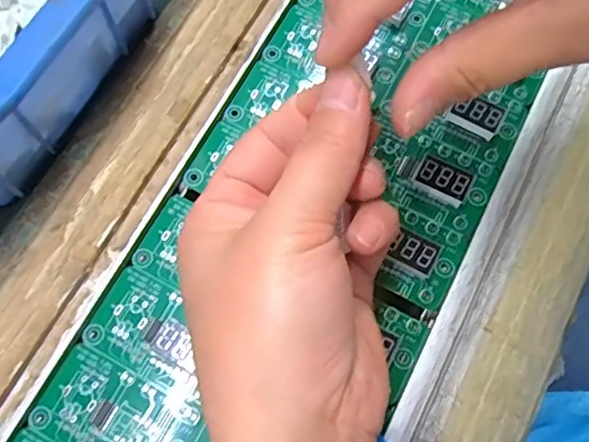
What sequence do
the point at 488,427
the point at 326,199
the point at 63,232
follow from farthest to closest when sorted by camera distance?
the point at 63,232 > the point at 488,427 > the point at 326,199

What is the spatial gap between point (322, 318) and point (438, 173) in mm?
124

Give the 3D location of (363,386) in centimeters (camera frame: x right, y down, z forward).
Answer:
(2.0, 4.8, 16.8)

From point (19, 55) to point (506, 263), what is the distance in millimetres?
201

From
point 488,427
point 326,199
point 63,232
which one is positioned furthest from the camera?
point 63,232

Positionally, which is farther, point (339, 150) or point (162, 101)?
point (162, 101)

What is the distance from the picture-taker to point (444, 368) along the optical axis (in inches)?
8.95

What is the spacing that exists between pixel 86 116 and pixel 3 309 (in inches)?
3.50

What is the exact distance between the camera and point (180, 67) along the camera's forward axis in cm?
26.7

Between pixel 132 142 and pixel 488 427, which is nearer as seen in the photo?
pixel 488 427

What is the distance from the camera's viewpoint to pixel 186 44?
0.271 meters

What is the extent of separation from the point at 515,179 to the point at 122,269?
176 mm

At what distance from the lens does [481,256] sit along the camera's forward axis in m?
0.242

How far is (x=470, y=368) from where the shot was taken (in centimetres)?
22.3

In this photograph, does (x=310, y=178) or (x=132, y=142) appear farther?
(x=132, y=142)

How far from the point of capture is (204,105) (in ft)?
0.868

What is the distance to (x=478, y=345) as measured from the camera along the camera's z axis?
0.225 m

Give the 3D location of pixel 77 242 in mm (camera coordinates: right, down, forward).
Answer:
(-90, 9, 238)

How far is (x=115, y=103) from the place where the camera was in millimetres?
259

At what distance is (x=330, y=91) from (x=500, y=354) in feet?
0.408

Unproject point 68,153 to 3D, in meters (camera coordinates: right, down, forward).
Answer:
(-0.099, -0.029, 0.250)

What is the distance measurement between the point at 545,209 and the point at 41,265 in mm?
211

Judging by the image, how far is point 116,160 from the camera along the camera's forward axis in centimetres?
25.1
